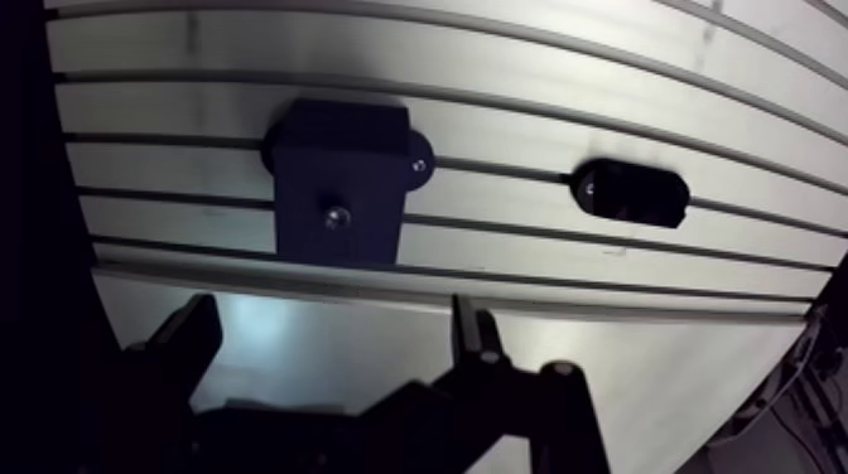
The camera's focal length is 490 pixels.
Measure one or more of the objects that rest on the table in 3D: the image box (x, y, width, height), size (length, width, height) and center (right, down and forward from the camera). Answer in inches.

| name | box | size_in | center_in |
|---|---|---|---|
| black plastic bracket | [261, 100, 174, 166] | [4.4, 3.1, 3.0] | [-2.0, -1.4, 11.6] |
| black plastic bracket | [569, 158, 121, 70] | [4.0, 1.4, 1.5] | [6.2, -1.3, 13.1] |

